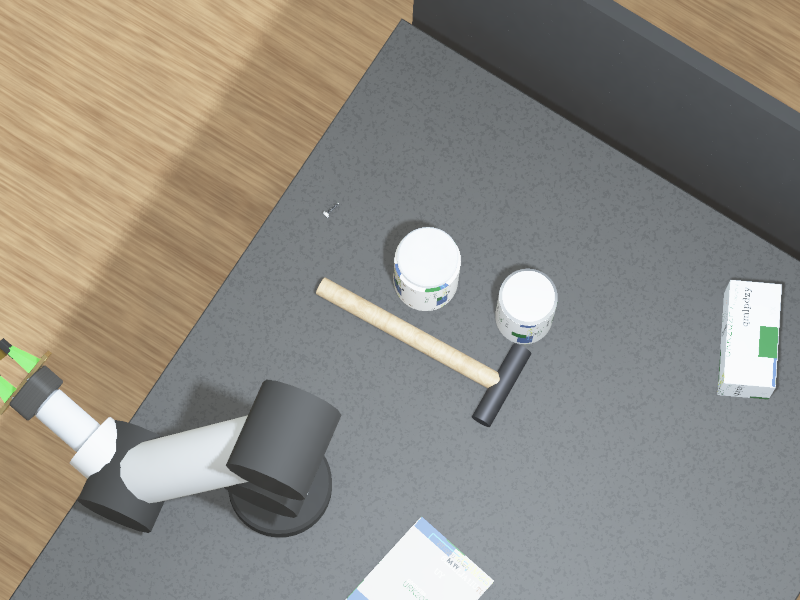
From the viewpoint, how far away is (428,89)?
4.109 meters

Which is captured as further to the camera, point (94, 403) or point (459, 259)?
point (94, 403)

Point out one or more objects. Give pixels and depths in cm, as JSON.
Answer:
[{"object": "hammer", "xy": [437, 349], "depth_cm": 399.6}, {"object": "jar", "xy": [426, 269], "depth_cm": 392.1}]

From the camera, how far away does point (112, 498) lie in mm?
3865

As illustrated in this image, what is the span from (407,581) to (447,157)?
1.849 ft

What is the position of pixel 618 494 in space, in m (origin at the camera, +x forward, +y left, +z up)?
(3.980, -0.278, -0.248)

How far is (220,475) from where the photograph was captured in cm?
372.4

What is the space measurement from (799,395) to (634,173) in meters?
0.361

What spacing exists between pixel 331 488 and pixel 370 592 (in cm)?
14.0

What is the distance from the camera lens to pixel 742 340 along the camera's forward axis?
3958 mm

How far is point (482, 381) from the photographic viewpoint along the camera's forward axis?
399.2 cm

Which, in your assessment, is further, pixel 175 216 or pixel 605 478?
pixel 175 216

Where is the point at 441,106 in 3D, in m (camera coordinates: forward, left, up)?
(4.103, -0.054, 0.254)

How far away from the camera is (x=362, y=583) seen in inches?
154.95

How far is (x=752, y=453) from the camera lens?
399.5 centimetres

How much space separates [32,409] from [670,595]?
83.6cm

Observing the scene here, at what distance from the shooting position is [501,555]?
3.958 metres
